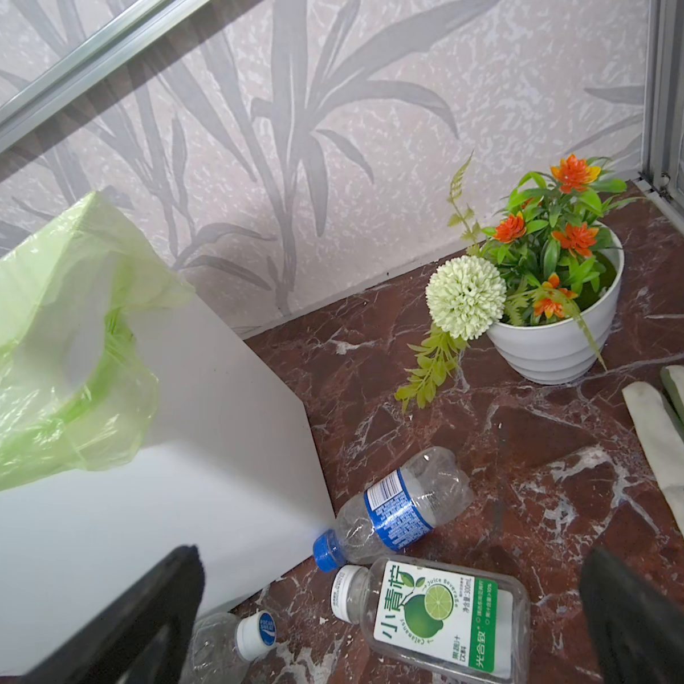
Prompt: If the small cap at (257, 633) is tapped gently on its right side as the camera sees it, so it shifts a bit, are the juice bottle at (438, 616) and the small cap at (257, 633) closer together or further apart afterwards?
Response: further apart

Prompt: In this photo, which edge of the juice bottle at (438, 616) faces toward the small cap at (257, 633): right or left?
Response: left

